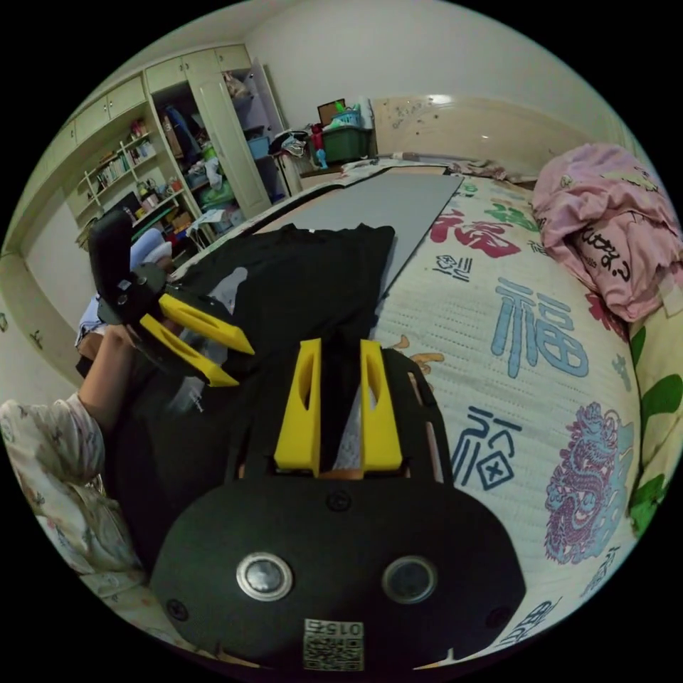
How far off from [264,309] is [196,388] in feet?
0.668

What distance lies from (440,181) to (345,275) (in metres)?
1.178

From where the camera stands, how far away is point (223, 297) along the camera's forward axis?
47.1cm

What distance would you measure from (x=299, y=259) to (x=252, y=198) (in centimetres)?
374.5

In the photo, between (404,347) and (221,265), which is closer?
(404,347)

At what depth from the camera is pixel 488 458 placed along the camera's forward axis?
17.6 centimetres

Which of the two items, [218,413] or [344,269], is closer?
[218,413]

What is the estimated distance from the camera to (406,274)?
0.384 metres

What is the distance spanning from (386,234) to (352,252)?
103 mm

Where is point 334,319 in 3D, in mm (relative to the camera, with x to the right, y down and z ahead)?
(-13, -48, 329)

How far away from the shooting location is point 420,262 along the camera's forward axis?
1.308 ft

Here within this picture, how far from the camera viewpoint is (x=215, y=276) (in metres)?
0.587

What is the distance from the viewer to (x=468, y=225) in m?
0.481

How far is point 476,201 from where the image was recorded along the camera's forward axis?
2.021ft

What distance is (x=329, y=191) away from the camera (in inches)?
41.13

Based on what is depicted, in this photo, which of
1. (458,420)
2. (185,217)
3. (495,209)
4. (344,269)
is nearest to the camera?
(458,420)

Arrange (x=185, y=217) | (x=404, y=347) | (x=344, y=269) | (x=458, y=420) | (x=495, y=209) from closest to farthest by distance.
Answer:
(x=458, y=420), (x=404, y=347), (x=344, y=269), (x=495, y=209), (x=185, y=217)

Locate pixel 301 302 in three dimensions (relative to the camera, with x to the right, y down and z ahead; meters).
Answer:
(-0.078, -0.090, 0.376)

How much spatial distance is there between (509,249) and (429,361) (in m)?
0.439

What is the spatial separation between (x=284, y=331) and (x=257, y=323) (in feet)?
0.236

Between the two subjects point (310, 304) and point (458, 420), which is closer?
point (458, 420)

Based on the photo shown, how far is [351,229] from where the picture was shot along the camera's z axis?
50.7 centimetres

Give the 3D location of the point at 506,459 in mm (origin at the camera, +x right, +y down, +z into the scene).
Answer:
(192, 130, 167)
